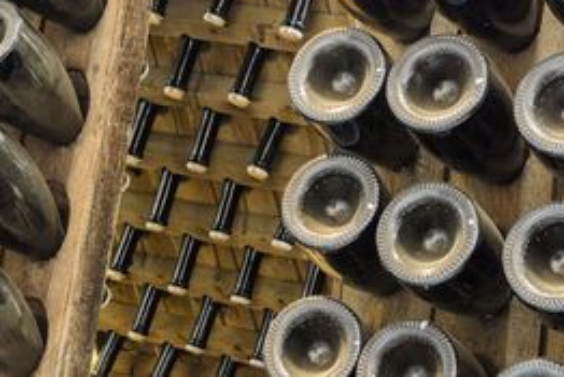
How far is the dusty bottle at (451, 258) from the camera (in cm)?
121.6
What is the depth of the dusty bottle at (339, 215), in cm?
126.2
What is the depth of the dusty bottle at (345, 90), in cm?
129.4
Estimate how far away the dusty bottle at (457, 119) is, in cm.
124.9
